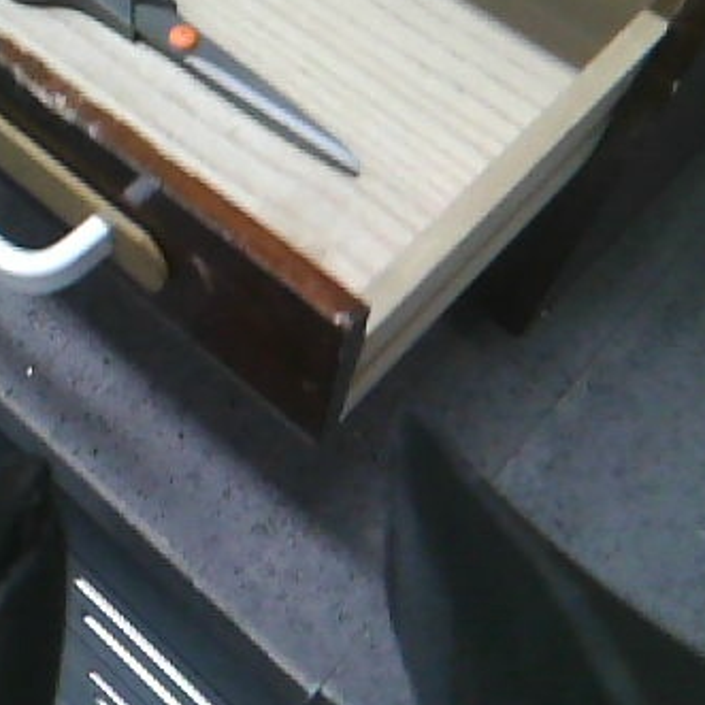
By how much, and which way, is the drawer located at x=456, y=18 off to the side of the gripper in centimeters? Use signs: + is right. 8.6
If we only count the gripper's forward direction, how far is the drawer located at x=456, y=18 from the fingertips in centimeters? 29.6
